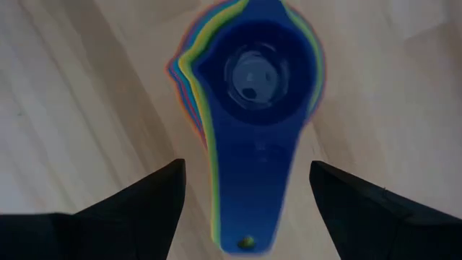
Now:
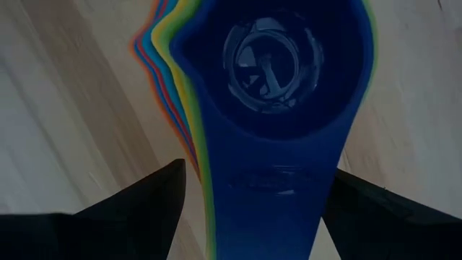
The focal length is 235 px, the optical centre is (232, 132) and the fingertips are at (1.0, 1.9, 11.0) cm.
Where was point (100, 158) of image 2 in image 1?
[132, 150]
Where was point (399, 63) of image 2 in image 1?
[362, 68]
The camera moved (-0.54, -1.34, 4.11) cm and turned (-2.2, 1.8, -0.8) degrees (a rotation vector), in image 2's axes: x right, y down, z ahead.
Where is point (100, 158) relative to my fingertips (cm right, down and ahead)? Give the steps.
Match in image 1: (132, 150)
Lens distortion: small
With the camera's turn undone = (132, 150) rotated by (2.2, -1.8, 0.8) degrees = (123, 140)
Disparity in x = 123 - 100 = 23 px
Pixels from centre = 123 - 232 = -109 px
Depth = (focal length * move right - pixels from centre * move ahead) / disparity = (235 * (-0.54) - (-109) * 4.11) / 23 = (-126.9 - (-447.99)) / 23 = 321.09 / 23 = 14.0 cm
Right of the camera = (x - centre x) * depth / focal length = (100 - 232) * 14.0 / 235 = -7.9 cm
Down from the camera = (y - centre y) * depth / focal length = (158 - 132) * 14.0 / 235 = 1.5 cm
Offset = (right, down, depth) - fingertips = (-7.9, 1.5, 14.0) - (1.0, 1.9, 11.0) = (-8.9, -0.4, 3.0) cm
Between the fingers? no
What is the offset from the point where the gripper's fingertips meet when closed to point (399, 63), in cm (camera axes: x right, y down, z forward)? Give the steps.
Match in image 1: (362, 68)
Lens distortion: small
With the camera's turn undone = (362, 68) rotated by (2.2, -1.8, 0.8) degrees = (355, 61)
Disparity in x = 355 - 399 = -44 px
Pixels from centre = 355 - 232 = 123 px
Depth = (focal length * move right - pixels from centre * move ahead) / disparity = (235 * (-0.54) - 123 * 4.11) / (-44) = (-126.9 - 505.53) / (-44) = -632.43 / (-44) = 14.4 cm
Right of the camera ~ 10.4 cm
Down from the camera ~ -4.3 cm
Offset = (right, down, depth) - fingertips = (10.4, -4.3, 14.4) - (1.0, 1.9, 11.0) = (9.4, -6.2, 3.4) cm
Between the fingers? no
